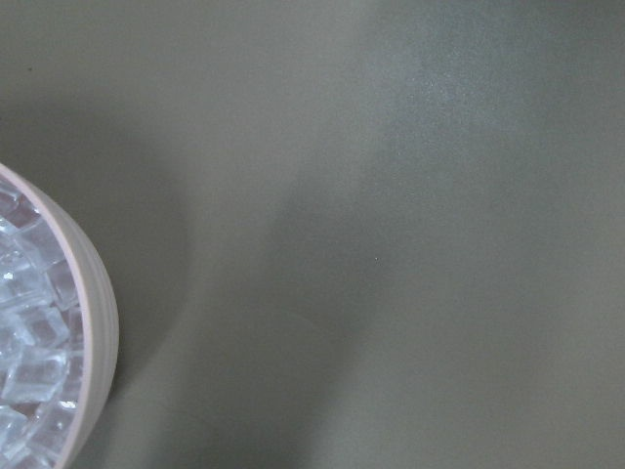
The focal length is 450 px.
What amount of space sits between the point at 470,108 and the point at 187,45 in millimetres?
190

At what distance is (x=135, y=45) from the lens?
302 millimetres

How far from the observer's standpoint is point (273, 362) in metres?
0.281

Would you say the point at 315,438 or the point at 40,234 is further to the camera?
the point at 315,438

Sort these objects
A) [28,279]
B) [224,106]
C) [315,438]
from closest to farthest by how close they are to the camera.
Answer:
[28,279] → [315,438] → [224,106]

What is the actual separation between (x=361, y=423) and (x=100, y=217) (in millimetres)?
211

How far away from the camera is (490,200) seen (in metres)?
0.284

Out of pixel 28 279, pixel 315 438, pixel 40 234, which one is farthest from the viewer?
pixel 315 438

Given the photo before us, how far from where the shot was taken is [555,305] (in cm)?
27.7

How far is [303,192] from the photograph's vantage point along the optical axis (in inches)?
11.37

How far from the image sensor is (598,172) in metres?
0.283

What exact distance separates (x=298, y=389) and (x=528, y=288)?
0.509 ft

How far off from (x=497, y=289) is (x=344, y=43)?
0.609 ft

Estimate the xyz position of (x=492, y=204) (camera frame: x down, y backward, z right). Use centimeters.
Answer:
(-1.8, -28.4, 11.2)

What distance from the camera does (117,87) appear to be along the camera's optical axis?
0.984ft

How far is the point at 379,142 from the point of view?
0.290m

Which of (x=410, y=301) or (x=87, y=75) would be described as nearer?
(x=410, y=301)

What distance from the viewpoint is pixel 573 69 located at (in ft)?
0.948

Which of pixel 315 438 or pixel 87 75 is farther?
pixel 87 75

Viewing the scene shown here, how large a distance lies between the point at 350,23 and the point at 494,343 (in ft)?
0.735

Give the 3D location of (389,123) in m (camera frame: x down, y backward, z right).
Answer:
(-0.070, -0.291, 0.049)

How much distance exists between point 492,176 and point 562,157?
1.78 inches

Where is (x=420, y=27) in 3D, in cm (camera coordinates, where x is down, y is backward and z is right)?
(-13.4, -29.6, 7.0)
